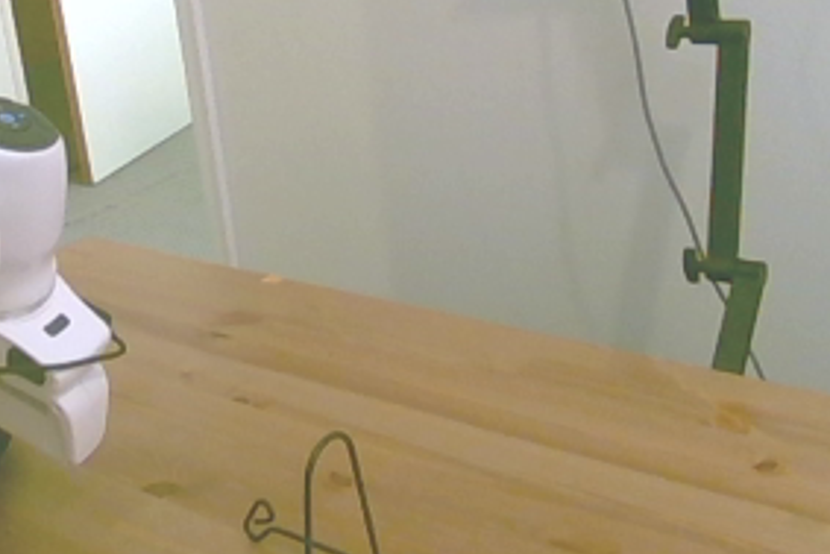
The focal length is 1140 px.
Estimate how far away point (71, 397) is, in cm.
78.3
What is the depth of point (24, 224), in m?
0.733
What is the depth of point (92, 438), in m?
0.811
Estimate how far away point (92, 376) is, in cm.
80.2
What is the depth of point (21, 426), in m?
0.823
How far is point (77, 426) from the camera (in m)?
0.788
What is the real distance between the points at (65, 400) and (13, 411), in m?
0.065
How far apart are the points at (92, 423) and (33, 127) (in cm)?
22.3
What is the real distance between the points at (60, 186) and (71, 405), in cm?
15.7
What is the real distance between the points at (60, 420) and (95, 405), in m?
0.026
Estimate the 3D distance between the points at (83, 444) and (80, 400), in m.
0.037
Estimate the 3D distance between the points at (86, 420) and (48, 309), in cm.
8.2
